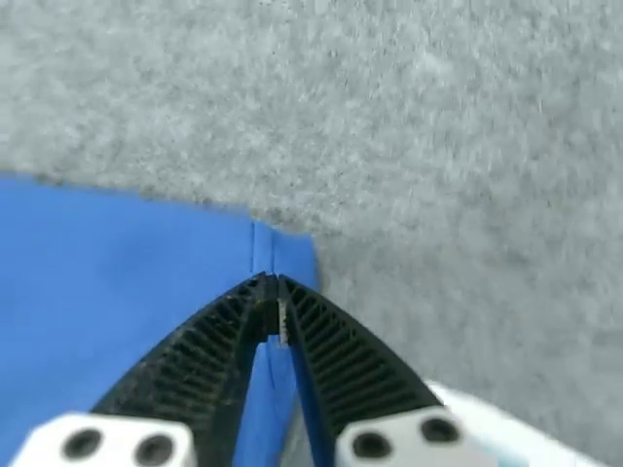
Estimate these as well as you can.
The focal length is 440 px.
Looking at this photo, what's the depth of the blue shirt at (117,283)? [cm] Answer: 16.0 cm
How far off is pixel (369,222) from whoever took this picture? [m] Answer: 0.176 m
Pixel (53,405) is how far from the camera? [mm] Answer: 159 mm
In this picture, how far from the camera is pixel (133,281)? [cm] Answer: 16.0 cm
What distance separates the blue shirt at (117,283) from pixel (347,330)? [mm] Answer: 95 mm
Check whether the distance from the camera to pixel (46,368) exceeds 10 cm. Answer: Yes
